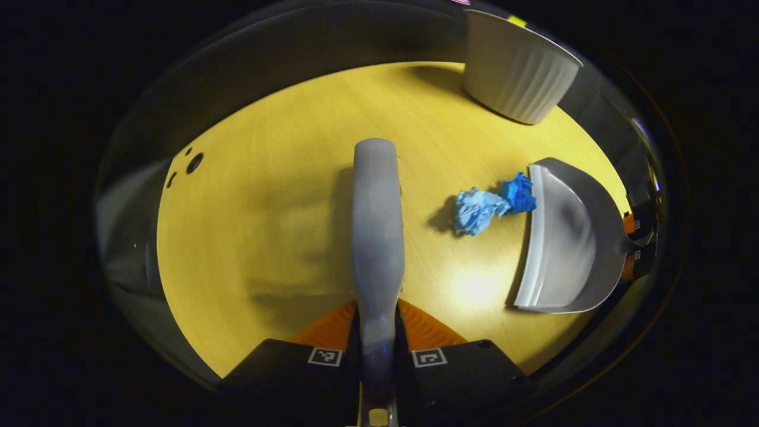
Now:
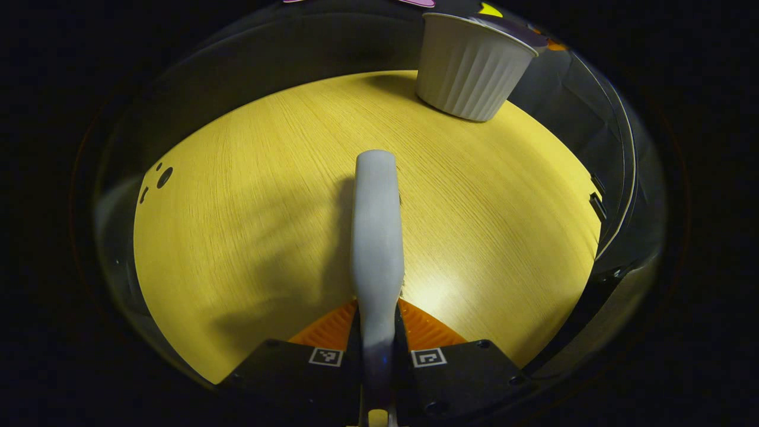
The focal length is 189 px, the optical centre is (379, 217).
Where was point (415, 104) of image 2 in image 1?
[464, 100]
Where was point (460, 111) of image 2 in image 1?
[511, 112]
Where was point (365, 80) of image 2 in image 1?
[409, 71]
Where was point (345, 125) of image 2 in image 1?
[390, 117]
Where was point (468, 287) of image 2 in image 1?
[499, 301]
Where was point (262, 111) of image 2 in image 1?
[300, 98]
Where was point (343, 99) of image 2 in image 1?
[387, 89]
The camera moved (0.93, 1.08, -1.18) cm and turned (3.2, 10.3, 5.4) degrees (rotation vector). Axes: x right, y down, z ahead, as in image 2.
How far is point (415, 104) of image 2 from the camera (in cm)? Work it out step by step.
Same point in image 1: (464, 100)
Lens distortion: too large to triangulate
Depth by eye ≈ 30.8 cm
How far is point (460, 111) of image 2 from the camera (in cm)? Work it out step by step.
Same point in image 1: (511, 112)
Lens distortion: too large to triangulate
Depth by eye ≈ 29.0 cm
